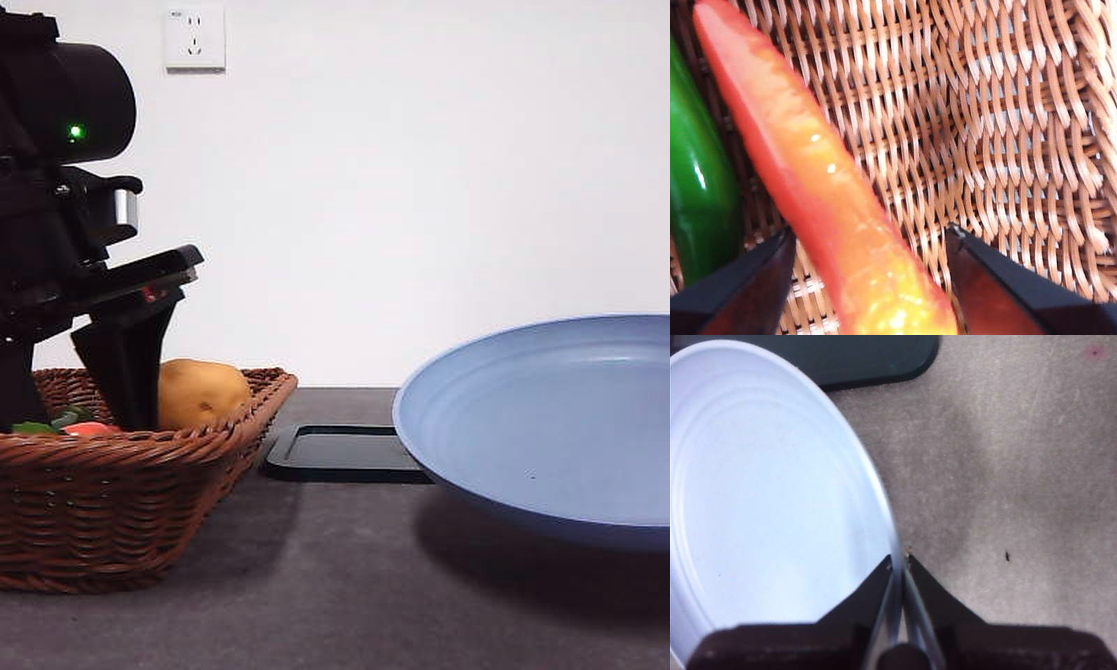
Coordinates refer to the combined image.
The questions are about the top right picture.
I'm trying to aim at the carrot at (825, 202) — tell me the sideways and up/down shift. (Unit: meters) Round it. Format: JSON Use signs: + is right and down.
=> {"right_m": -0.02, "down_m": -0.02}
What left-right shift would put the TCP in line with the glossy green vegetable at (673, 154), in meters? Round it. Format: JSON Use signs: + is right.
=> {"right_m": -0.06}
sideways move needed to align with the wicker basket at (994, 130), in meters? Round it. Format: JSON Positive means right.
=> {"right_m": 0.05}
Depth of the wicker basket at (994, 130) from the viewer, in meters? Round it. Format: JSON
=> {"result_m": 0.15}
